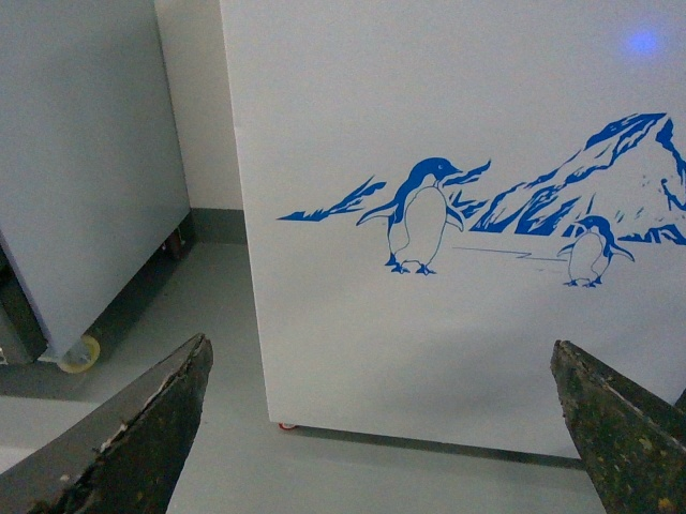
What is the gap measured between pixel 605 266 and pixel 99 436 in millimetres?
455

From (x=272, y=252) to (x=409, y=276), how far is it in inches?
5.79

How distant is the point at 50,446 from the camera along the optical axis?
65 mm

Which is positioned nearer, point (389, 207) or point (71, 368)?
point (389, 207)

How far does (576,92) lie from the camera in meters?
0.341

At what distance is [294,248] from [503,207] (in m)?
0.210

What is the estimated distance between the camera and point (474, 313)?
461 millimetres

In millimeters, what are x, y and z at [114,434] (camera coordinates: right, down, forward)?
(-36, 27, 67)

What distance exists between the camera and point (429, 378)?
525 mm

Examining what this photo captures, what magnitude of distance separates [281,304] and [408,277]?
150 millimetres

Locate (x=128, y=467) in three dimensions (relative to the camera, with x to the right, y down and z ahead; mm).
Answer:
(-34, 33, 68)

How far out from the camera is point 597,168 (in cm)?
36.7

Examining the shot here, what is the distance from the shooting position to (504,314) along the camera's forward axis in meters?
0.457

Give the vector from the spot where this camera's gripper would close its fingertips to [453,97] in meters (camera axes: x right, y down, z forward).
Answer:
(0.084, -0.159, 0.253)

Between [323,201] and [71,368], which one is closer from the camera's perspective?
[323,201]

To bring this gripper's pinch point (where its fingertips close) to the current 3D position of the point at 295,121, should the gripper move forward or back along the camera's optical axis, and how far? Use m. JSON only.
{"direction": "forward", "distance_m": 0.281}

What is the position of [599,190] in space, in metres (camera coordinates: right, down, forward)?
(0.228, -0.065, 0.376)

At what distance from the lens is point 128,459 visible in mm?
68

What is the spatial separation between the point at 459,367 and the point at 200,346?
0.458 metres

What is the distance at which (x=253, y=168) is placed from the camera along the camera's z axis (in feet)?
1.344

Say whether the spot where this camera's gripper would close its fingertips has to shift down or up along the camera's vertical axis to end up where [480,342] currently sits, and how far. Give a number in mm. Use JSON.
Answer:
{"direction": "down", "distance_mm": 68}

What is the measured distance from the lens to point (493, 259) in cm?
42.5

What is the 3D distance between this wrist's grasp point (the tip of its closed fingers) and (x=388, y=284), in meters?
0.357

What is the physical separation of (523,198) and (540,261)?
72 millimetres
